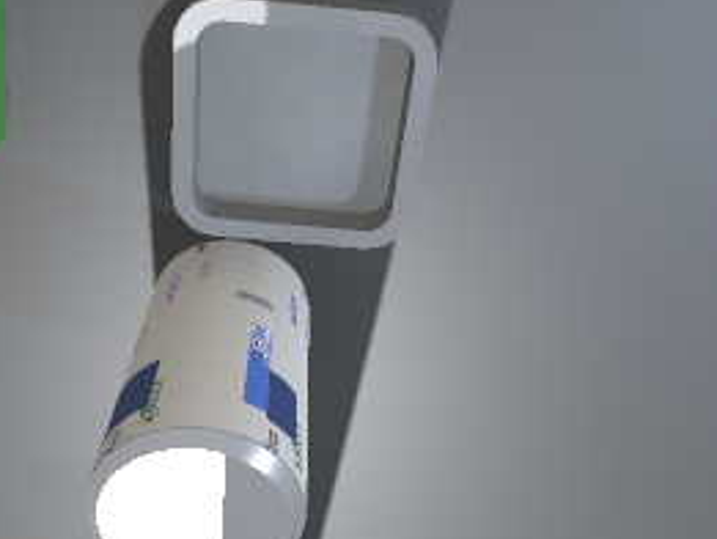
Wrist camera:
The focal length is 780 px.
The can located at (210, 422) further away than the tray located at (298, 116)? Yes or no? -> No.
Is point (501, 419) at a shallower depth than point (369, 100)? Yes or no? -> No.
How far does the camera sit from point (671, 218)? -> 13 in.
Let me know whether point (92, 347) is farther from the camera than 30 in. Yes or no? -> No.
